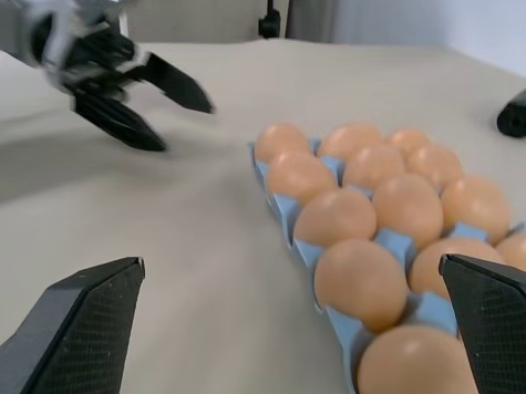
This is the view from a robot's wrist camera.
Not the length, the width: how wide is the egg at (360, 281), in millimetres? Just the number.
45
What distance separates the egg at (360, 281) from the camera, in millimetres? Just the number.
200
